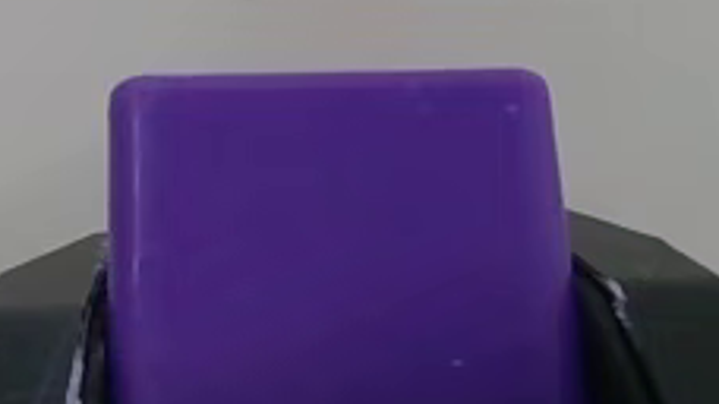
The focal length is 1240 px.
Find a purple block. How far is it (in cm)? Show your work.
Location: (342, 332)
Endpoints: (112, 333), (572, 323)
Span in the image = sqrt((572 - 112)**2 + (333 - 323)**2) = 460 px
True span ~ 2.8 cm
Distance = focal length * true span / span in the image = 1240 * 2.8 / 460 = 7.5 cm
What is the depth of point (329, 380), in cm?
7.2
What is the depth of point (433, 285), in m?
0.074
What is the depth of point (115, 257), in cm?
7.7
